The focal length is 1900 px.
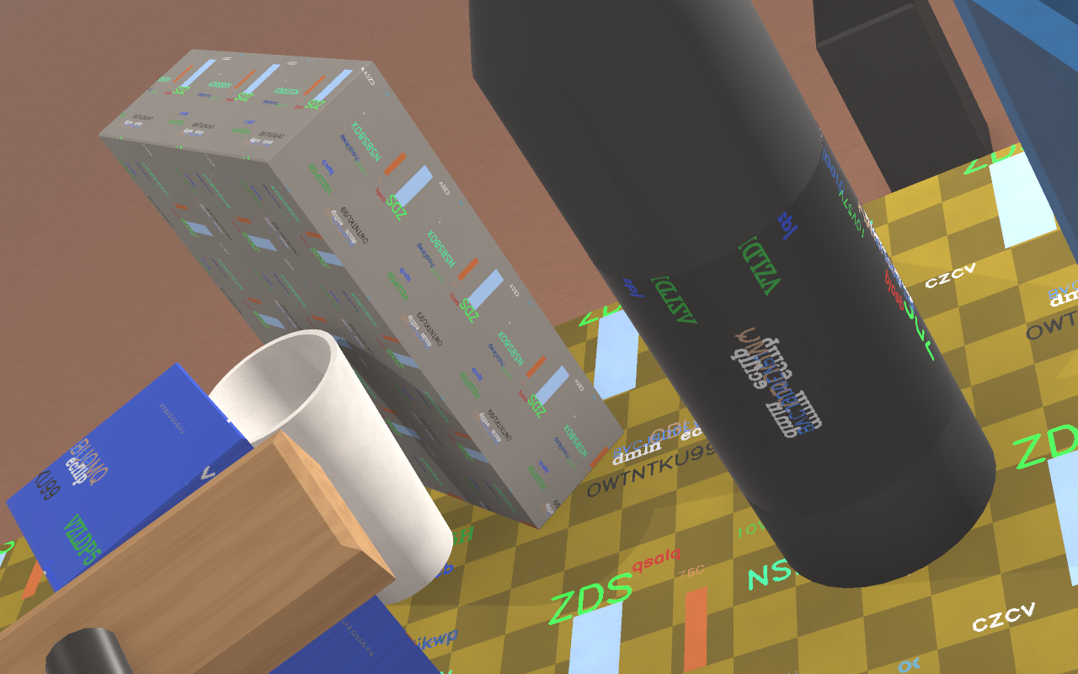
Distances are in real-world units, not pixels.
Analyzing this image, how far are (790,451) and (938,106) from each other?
65.23 inches

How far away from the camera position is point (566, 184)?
598 mm

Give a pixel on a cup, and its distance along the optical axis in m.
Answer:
[341,448], 0.774 m

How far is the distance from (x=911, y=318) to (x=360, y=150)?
8.66 inches

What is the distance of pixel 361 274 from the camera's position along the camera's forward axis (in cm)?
73.6

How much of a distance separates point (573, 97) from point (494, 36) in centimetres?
3.2

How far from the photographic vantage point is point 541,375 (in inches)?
31.38

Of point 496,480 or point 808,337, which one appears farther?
point 496,480

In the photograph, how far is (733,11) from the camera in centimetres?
58.0

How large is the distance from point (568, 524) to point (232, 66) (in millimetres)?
239

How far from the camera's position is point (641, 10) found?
0.56 m

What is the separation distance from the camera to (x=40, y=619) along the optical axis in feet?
0.98

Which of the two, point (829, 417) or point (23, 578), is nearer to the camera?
point (829, 417)

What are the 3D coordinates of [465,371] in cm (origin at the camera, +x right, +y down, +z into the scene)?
(-3.0, 1.4, 77.3)

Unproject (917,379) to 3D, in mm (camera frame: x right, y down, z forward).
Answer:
(130, 15, 652)

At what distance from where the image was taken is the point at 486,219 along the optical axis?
2.88m

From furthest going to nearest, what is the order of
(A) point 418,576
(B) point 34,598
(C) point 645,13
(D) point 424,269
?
(B) point 34,598 > (A) point 418,576 > (D) point 424,269 > (C) point 645,13

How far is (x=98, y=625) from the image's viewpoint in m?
0.30
